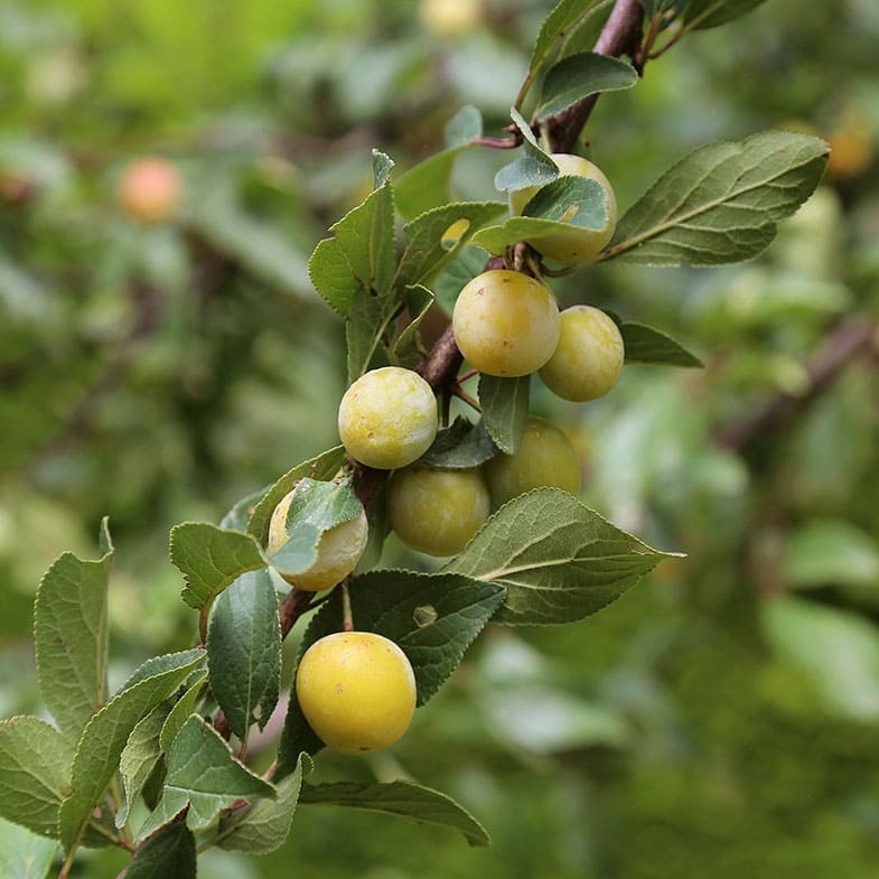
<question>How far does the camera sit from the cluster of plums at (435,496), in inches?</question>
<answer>16.3 inches</answer>
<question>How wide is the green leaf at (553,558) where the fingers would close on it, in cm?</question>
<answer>3.2 centimetres</answer>
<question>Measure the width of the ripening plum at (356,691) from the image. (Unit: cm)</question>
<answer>2.7 centimetres</answer>
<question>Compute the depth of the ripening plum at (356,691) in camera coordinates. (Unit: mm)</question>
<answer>386 millimetres</answer>
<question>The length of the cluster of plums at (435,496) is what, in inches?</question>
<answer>5.7 inches</answer>
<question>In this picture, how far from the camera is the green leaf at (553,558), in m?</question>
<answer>0.407 metres</answer>
